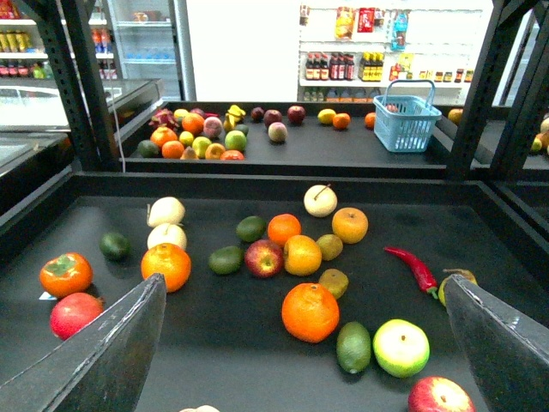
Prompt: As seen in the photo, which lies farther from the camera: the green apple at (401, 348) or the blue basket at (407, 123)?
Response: The blue basket sits farther back.

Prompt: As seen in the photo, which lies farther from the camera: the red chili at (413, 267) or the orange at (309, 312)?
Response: The red chili sits farther back.

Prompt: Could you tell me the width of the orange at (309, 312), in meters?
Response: Maybe 0.098 meters.

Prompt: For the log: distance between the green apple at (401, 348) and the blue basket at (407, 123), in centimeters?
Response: Around 99.8 centimeters, point to point.

